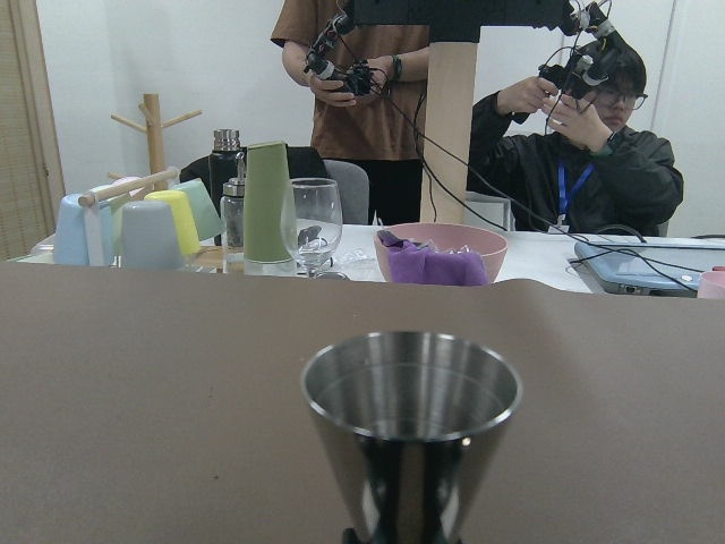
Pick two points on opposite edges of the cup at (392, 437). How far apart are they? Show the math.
True size ≈ 3.8 cm
Endpoints: (321, 437), (499, 437)
Size in pixels = 499 - 321 = 178 px
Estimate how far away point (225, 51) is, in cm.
231.3
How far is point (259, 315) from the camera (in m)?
0.478
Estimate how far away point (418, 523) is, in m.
0.114
